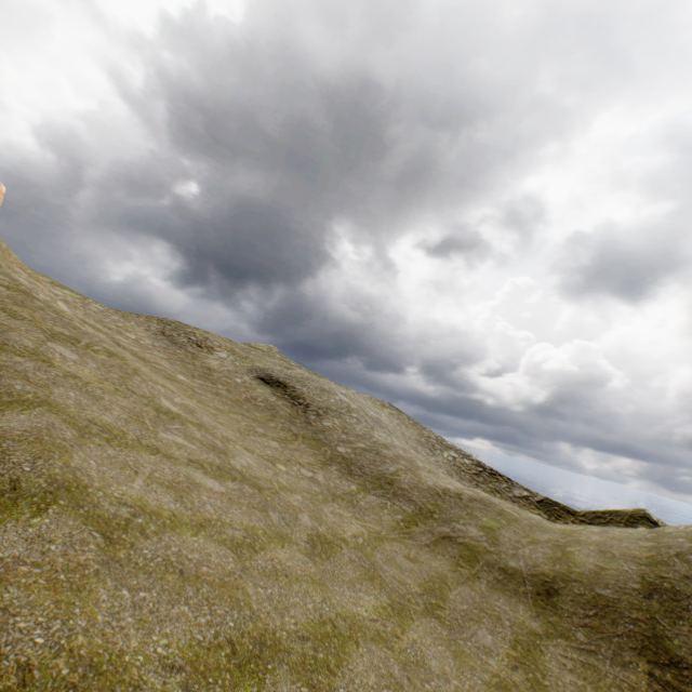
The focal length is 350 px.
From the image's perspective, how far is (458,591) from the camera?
12.6 m

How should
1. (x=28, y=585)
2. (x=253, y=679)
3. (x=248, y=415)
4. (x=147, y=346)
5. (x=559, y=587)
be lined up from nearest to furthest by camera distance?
1. (x=28, y=585)
2. (x=253, y=679)
3. (x=559, y=587)
4. (x=248, y=415)
5. (x=147, y=346)

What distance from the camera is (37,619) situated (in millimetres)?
4398

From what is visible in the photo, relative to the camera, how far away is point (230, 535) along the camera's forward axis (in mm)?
8906

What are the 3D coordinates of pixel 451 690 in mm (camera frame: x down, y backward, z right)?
(8141, -8180, 2492)

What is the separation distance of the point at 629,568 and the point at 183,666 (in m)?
17.0

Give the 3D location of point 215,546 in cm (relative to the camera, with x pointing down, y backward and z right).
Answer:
(467, -806, -304)

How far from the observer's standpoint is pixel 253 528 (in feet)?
32.7

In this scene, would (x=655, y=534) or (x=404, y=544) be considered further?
(x=655, y=534)

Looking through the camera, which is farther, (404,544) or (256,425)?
(256,425)

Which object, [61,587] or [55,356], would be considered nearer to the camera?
[61,587]

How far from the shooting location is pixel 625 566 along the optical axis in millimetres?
14117

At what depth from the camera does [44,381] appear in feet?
30.9

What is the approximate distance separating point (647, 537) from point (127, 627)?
2176 cm

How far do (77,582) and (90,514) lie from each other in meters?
1.46

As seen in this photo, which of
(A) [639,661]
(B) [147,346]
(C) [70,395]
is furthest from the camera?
(B) [147,346]

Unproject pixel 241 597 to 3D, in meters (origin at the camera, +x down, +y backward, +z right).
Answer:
(5.15, -7.08, -2.14)

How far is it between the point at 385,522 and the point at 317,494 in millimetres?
3549

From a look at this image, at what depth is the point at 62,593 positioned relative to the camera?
4852mm

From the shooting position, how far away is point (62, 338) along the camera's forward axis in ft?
41.8

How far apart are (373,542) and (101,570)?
1072 centimetres

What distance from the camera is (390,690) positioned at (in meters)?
7.32

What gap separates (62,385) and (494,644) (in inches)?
581
